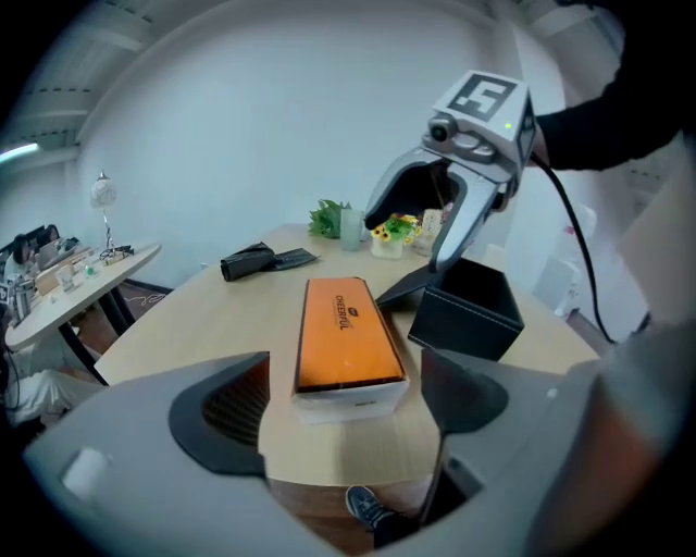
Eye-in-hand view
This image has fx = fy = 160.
How far away from the viewer does point [449, 252] sit?
A. 0.043m
B. 0.028m
C. 0.067m
D. 0.104m
D
Can you tell how far point [485, 174] is from the camera?
A. 0.024m
B. 0.200m
C. 0.099m
D. 0.049m
C
depth check: point [361, 181] beyond the tissue box at pixel [346, 336]?
A. No
B. Yes
B
